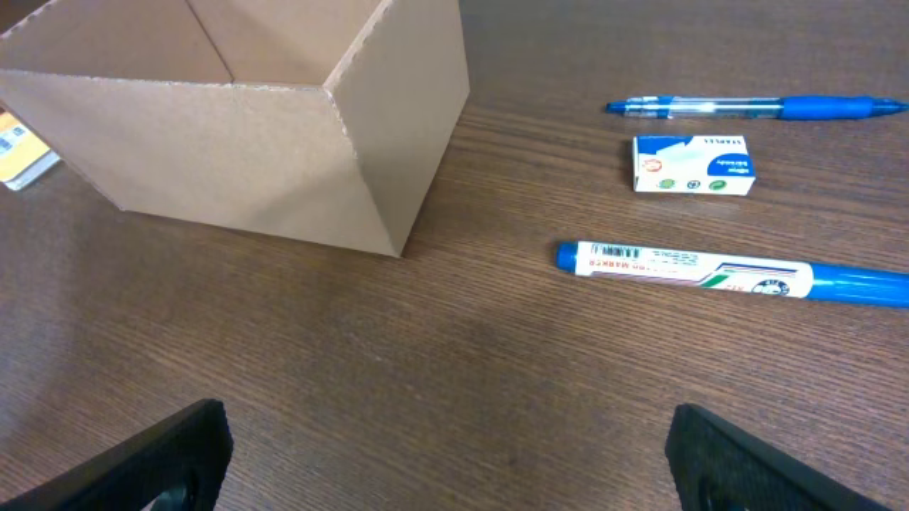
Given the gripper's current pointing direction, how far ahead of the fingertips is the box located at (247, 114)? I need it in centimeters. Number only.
10.2
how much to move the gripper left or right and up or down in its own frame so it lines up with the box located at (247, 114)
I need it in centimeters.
left by 7.5 / up by 4.8
